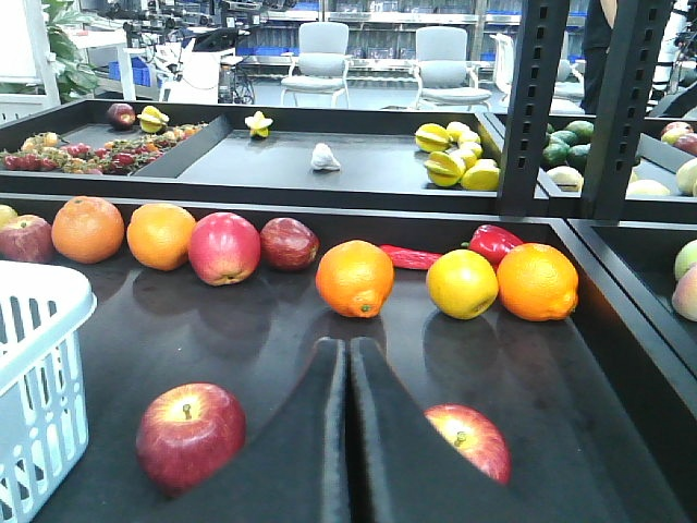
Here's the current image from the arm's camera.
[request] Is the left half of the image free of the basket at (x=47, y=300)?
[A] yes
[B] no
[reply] [B]
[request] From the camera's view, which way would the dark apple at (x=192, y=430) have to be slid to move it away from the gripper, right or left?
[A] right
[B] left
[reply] [B]
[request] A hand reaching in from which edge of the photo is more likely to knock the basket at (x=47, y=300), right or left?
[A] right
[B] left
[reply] [B]
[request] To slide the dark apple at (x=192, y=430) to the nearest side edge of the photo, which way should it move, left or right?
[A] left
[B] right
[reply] [A]
